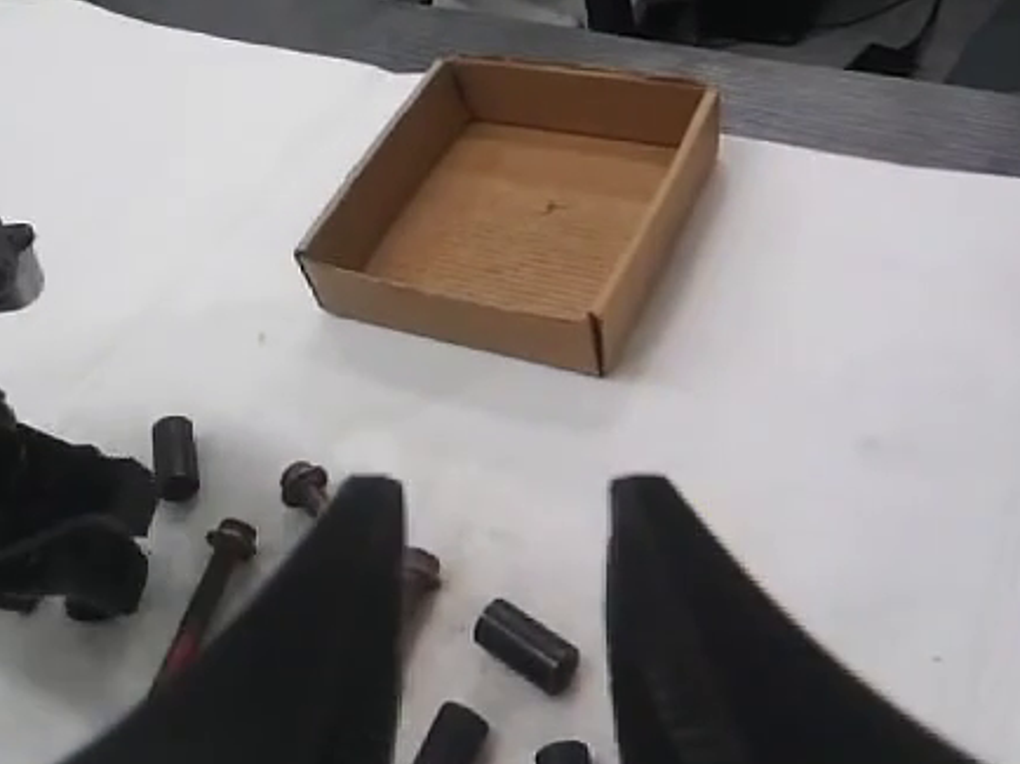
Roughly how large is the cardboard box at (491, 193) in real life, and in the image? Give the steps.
Actual size ≈ 16.0 cm
Edge pixels: (361, 163), (675, 236)
Apparent size = √((675 − 361)² + (236 − 163)²) = 322 px
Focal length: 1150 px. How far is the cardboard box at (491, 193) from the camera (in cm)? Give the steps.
Depth = focal length × actual size ÷ apparent size = 1150 × 16.0 ÷ 322 = 57.1 cm
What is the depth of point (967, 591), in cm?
39.1
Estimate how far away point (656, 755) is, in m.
0.094
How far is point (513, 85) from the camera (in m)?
0.608
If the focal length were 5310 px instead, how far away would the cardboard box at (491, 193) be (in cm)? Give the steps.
Depth = focal length × actual size ÷ apparent size = 5310 × 16.0 ÷ 322 = 263.9 cm
